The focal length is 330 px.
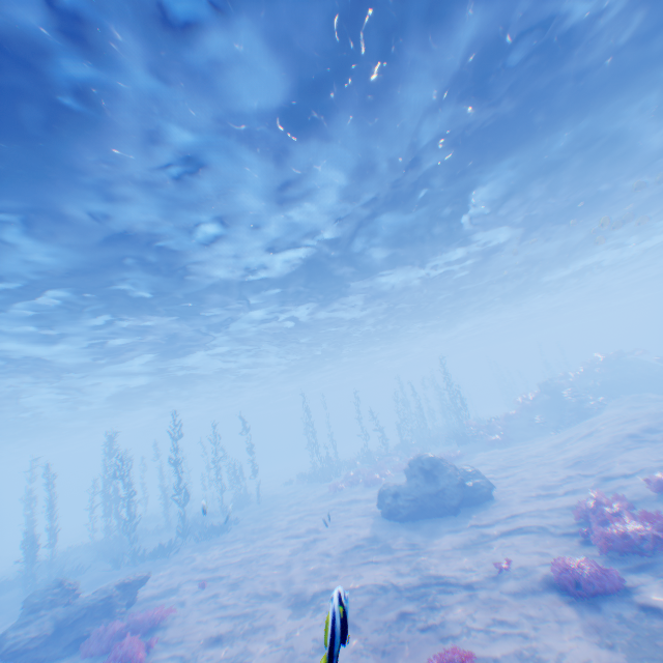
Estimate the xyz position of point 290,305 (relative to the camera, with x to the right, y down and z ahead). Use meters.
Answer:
(-2.73, -1.76, 22.12)

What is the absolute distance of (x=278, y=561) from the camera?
13258 millimetres

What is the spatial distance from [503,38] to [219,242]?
36.3ft

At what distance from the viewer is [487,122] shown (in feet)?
36.2

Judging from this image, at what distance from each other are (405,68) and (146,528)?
3218 centimetres

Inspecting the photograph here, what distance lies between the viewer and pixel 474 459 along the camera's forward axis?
71.5 ft

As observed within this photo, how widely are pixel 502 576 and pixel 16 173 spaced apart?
16.2 m

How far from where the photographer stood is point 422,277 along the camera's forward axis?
76.4 ft

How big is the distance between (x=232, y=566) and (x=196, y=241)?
13662 millimetres

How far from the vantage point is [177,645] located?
9.05 meters

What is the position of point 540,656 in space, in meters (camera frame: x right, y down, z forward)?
(3.60, 5.60, 5.72)

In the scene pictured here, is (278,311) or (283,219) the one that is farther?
(278,311)

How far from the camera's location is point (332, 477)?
30969 millimetres

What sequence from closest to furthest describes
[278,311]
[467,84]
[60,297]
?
[467,84], [60,297], [278,311]

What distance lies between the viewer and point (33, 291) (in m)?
13.6

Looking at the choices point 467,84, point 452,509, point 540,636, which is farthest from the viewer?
point 452,509

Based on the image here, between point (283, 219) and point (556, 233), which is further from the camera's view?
point (556, 233)

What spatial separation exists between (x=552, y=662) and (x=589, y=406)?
953 inches

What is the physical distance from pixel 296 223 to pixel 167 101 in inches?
252

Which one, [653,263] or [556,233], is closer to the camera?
[556,233]

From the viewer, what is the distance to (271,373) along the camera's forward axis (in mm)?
43281

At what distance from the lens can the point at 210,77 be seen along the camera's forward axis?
24.9 feet

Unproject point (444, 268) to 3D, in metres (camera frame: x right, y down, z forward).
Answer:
(7.83, -4.32, 22.88)
